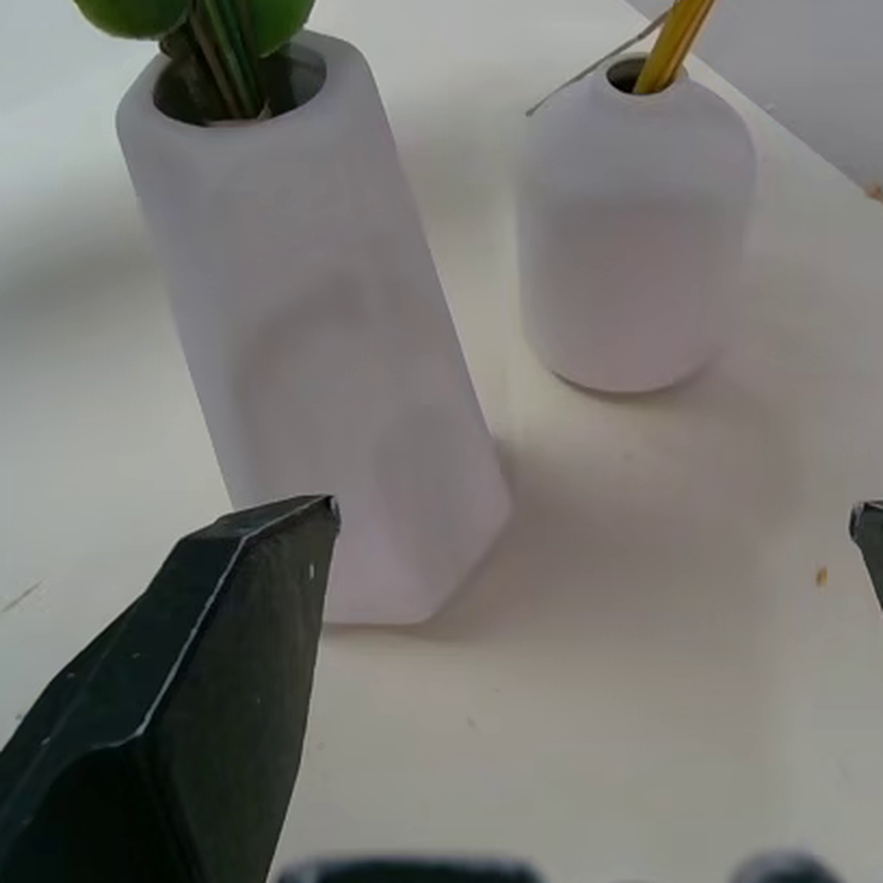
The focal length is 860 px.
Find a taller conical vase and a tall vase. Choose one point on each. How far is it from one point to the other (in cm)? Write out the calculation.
Taller conical vase: at (286, 232), depth: about 14.7 cm
Tall vase: at (637, 185), depth: about 23.0 cm
Gap in the image plane: about 7.9 cm
Depth gap = 23.0 - 14.7 = 8.3 cm
Total distance = sqrt(gap in the image plane^2 + depth gap^2) = sqrt(7.9^2 + 8.3^2) = 11.5 cm
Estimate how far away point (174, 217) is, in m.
0.145
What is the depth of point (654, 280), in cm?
24.9
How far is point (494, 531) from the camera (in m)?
0.240
